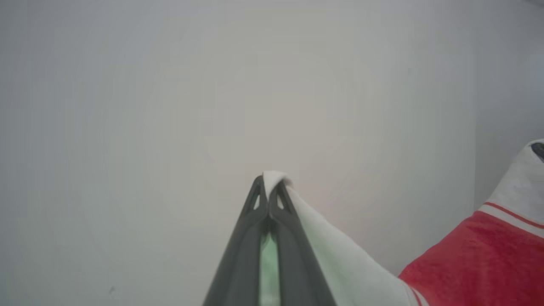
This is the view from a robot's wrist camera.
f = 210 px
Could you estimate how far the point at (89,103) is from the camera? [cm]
28.7 cm
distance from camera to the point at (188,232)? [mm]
339 mm
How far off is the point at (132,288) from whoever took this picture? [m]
0.269 m
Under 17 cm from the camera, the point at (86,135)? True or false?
False
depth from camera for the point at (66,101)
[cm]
28.0 cm
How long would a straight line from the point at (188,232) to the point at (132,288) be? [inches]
4.0 in
